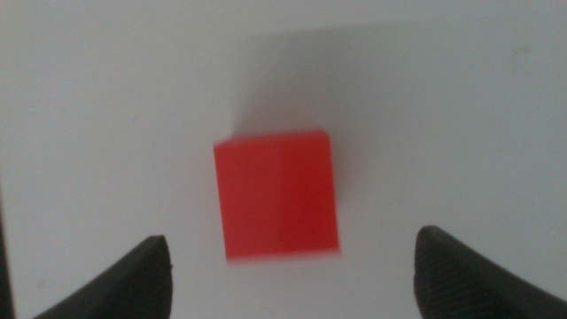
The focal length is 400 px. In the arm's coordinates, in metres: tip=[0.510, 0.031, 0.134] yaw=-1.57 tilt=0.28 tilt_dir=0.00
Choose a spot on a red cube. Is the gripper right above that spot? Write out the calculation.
Red cube: at (275, 168)
Spot straight below the gripper: (293, 224)
Error right in the picture ≈ -0.007 m
Error up in the picture ≈ 0.024 m
Picture right, in the arm's axes = (cos(yaw), sin(yaw)) = (cos(-1.57), sin(-1.57)) = (0.001, -1.000)
Picture up, in the arm's axes = (-sin(yaw), cos(yaw)) = (1.000, 0.001)
Move = error right × picture right + error up × picture up = -0.007 × (0.001, -1.000) + 0.024 × (1.000, 0.001) = (0.024, 0.007) m
Goal = tip + move = (0.510, 0.031) + (0.024, 0.007) = (0.534, 0.038) m
Length of the move = √(0.024² + 0.007²) = 0.025 m
Lined up (within 0.02 m)? 0.025 ≥ 0.02, so no
